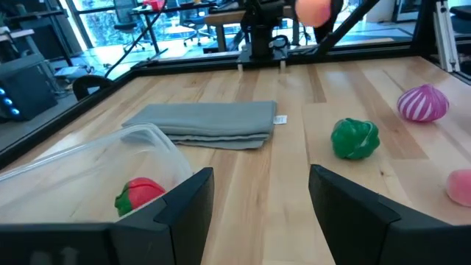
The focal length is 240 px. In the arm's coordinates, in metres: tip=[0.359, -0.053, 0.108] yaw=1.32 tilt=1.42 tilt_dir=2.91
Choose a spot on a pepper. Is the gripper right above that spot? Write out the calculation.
Pepper: at (141, 190)
Where the gripper would land: below the image
Offset right in the image ≈ -0.106 m
Offset up in the image ≈ 0.079 m
Image right, in the arm's axes = (cos(yaw), sin(yaw)) = (cos(1.32), sin(1.32)) = (0.248, 0.969)
Image up, in the arm's axes = (-sin(yaw), cos(yaw)) = (-0.969, 0.248)
Move = offset right × image right + offset up × image up = -0.106 × (0.248, 0.969) + 0.079 × (-0.969, 0.248) = (-0.103, -0.083) m
New position = tip + move = (0.359, -0.053) + (-0.103, -0.083) = (0.256, -0.136) m
Length of the move = √((-0.103)² + (-0.083)²) = 0.132 m
Lined up (within 0.02 m)? 0.132 ≥ 0.02, so no
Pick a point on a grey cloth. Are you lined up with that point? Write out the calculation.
Grey cloth: at (216, 125)
Where the gripper would land: below the image
Offset right in the image ≈ -0.052 m
Offset up in the image ≈ 0.241 m
Image right, in the arm's axes = (cos(yaw), sin(yaw)) = (cos(1.32), sin(1.32)) = (0.248, 0.969)
Image up, in the arm's axes = (-sin(yaw), cos(yaw)) = (-0.969, 0.248)
Move = offset right × image right + offset up × image up = -0.052 × (0.248, 0.969) + 0.241 × (-0.969, 0.248) = (-0.246, 0.009) m
New position = tip + move = (0.359, -0.053) + (-0.246, 0.009) = (0.113, -0.044) m
Length of the move = √((-0.246)² + 0.009²) = 0.246 m
Lined up (within 0.02 m)? 0.246 ≥ 0.02, so no
